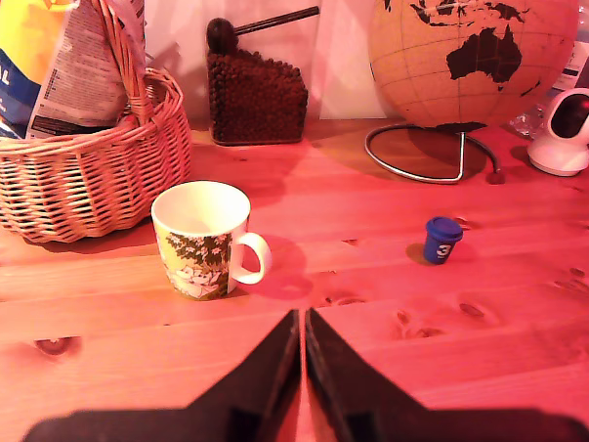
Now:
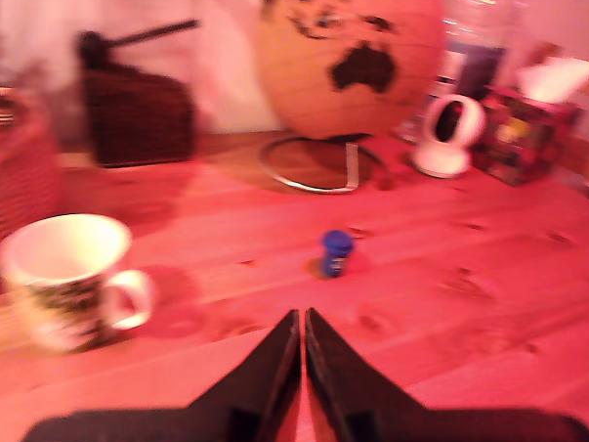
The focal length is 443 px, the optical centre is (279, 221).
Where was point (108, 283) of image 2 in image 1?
[233, 242]
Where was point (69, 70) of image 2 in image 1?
[197, 55]
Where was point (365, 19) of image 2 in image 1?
[490, 6]
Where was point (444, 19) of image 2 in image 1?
[578, 7]
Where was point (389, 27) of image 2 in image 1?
[515, 15]
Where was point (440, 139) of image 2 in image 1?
[560, 134]
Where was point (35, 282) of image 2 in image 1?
[174, 234]
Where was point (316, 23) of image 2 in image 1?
[437, 10]
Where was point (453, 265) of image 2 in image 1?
[566, 264]
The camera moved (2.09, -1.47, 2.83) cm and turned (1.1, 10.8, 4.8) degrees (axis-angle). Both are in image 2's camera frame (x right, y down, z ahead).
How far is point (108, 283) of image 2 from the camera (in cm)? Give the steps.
In image 1: (233, 242)
Lens distortion: small
Without the rotation = (233, 242) rotated by (-1.1, -10.8, -4.8) degrees = (148, 259)
Parallax in x = 148 - 108 = 40 px
Pixels from centre = 148 - 279 = -131 px
Depth = (focal length · move right - pixels from centre · move ahead) / parallax = (443 · 2.09 - (-131) · 2.83) / 40 = (925.87 - (-370.73)) / 40 = 1296.6 / 40 = 32.4 cm
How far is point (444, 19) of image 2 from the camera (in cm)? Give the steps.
In image 1: (578, 7)
Lens distortion: small
Without the rotation = (578, 7) rotated by (-1.1, -10.8, -4.8) degrees = (451, 19)
Parallax in x = 451 - 444 = 7 px, too small to triangulate
Estimated depth ≈ 51.4 cm
